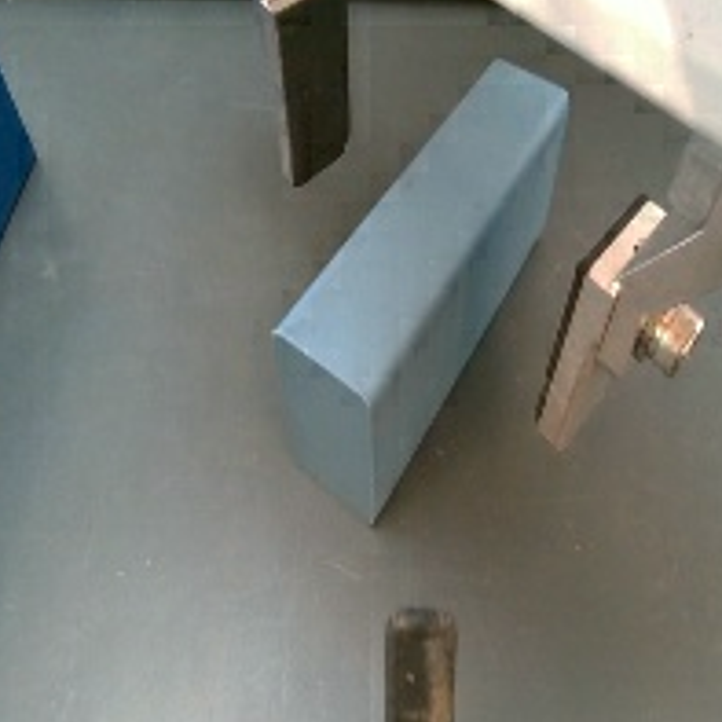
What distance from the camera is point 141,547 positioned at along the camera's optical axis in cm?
14.2

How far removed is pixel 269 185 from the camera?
0.685 ft

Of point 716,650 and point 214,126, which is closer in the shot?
point 716,650

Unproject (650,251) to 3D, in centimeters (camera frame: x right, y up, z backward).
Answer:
(4.9, 1.4, -9.4)

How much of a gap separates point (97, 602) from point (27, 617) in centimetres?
1.6

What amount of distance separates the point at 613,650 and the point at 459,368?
0.066 m

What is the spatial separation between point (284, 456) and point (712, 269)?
0.342 ft

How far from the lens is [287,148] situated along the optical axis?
0.158 meters

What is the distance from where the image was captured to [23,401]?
0.165m

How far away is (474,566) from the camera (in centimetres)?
13.6

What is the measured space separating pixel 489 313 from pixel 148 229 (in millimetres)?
117

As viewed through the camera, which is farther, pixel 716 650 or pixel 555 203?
pixel 555 203

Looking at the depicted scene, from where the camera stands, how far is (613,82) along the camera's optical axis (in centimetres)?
23.7

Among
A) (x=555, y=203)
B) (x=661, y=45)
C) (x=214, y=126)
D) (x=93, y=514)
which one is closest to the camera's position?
(x=661, y=45)

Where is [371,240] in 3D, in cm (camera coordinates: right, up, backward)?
(0.3, 2.1, -13.3)

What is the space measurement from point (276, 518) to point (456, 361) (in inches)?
2.22

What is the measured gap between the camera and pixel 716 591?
13.0 centimetres

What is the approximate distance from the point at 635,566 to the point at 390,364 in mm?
73

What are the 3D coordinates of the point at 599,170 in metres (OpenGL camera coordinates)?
(0.088, 0.053, -0.209)

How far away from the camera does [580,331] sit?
0.348 ft

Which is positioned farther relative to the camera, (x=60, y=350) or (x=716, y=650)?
(x=60, y=350)

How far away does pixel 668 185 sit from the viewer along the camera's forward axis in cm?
20.4

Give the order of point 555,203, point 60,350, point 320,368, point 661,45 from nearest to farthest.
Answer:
1. point 661,45
2. point 320,368
3. point 60,350
4. point 555,203
